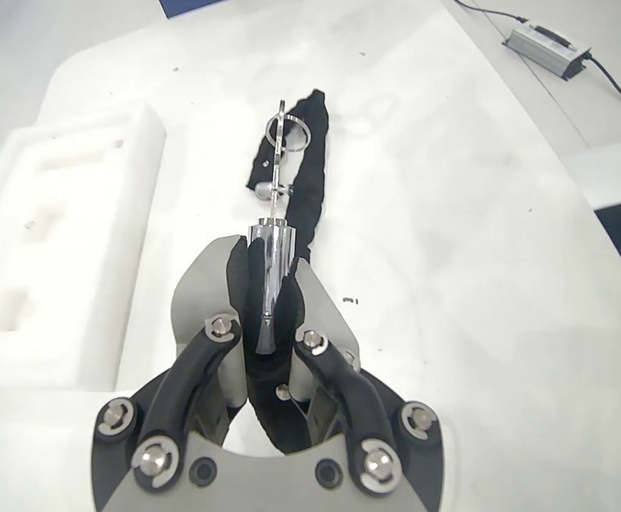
Say which is nearer to the lens: pixel 65,462 or pixel 187,388. Format: JSON
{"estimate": "pixel 187,388"}
If I'm looking through this camera, how far away is pixel 231,246? I need it in centimetres. Format: JSON
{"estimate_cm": 11.0}
Along the viewing direction, how far away is pixel 102,479? I need it in centimetres. Format: JSON
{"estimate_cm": 5.3}
Hey, which is nearer the camera, pixel 163,27 or pixel 249,202? Format: JSON
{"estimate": "pixel 249,202"}
In this picture, how far from the camera is pixel 481,232? I need it in centimetres. Format: JSON
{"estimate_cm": 25.9}
